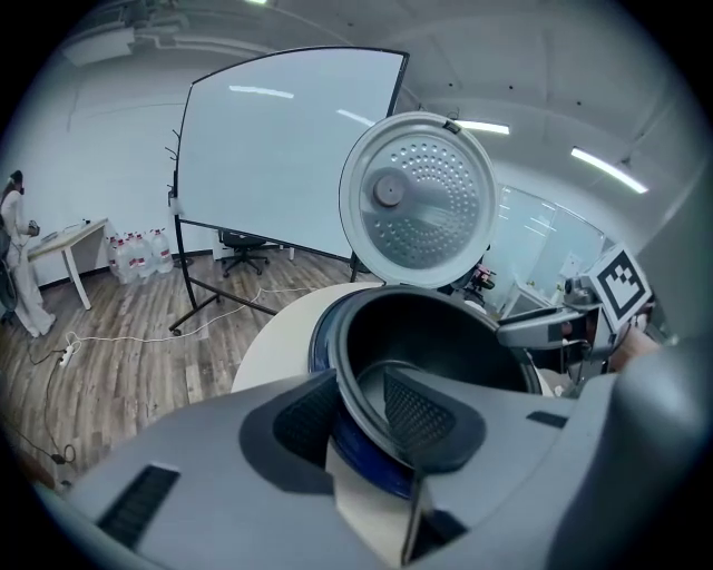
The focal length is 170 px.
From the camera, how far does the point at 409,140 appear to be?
0.184 meters

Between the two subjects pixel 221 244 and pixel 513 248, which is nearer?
pixel 221 244

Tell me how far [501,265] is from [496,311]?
3.011 ft

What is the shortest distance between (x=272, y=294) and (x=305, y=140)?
1507 mm

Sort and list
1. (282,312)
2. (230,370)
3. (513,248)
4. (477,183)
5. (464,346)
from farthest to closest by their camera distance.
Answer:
(513,248) > (230,370) > (282,312) > (477,183) > (464,346)

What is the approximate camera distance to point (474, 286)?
300.6 centimetres

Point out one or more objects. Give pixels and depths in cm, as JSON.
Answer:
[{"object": "large white screen", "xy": [280, 157], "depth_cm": 53.7}]

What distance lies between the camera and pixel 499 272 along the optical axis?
2.776 meters

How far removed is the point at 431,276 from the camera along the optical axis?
0.888 feet

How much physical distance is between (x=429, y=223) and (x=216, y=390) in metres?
1.295

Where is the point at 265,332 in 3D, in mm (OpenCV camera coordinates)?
(-230, 111, 381)

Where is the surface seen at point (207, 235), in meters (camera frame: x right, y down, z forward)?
(-2.100, -0.735, 1.832)

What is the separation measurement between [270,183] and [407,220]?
65.9 centimetres

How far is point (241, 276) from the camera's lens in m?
1.789

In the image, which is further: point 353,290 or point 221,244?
point 221,244

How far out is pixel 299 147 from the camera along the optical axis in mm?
513

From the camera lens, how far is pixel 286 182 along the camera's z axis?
1.911 feet

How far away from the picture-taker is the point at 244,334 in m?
1.147
